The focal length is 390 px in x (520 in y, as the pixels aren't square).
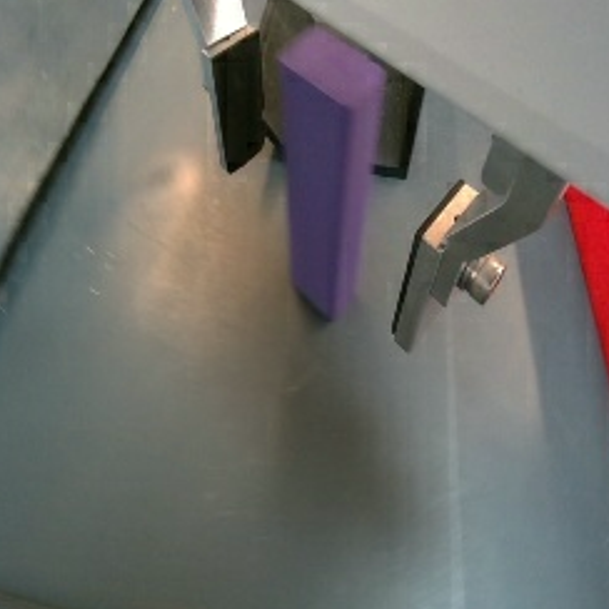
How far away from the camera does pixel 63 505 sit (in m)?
0.169

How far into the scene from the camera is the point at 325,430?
0.182m

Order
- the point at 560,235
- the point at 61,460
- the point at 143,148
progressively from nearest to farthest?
the point at 61,460
the point at 560,235
the point at 143,148

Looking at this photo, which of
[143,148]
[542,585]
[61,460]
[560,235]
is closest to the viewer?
[542,585]

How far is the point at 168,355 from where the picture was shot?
0.199 meters

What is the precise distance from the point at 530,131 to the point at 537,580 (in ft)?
0.494

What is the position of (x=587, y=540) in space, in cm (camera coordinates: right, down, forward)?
(11.7, 7.3, 16.2)

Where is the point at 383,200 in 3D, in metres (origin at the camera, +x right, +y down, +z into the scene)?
(0.049, -0.048, 0.241)

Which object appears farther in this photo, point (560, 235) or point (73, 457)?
point (560, 235)

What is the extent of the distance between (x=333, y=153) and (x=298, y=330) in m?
0.085

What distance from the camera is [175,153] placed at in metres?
0.262

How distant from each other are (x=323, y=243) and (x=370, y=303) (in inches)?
2.06

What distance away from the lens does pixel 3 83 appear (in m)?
0.234

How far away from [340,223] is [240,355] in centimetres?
7.6

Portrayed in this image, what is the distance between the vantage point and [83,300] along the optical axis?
21.3 centimetres

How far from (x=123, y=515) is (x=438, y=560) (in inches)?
5.27

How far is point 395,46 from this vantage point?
0.073 m

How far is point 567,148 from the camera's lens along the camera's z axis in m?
0.060

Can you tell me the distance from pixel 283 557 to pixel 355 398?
6.3 cm

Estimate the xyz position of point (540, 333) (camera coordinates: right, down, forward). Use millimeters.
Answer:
(122, 11, 202)

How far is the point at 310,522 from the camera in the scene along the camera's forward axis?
166 mm

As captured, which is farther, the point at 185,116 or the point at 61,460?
the point at 185,116

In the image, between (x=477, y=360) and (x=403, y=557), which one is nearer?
(x=403, y=557)
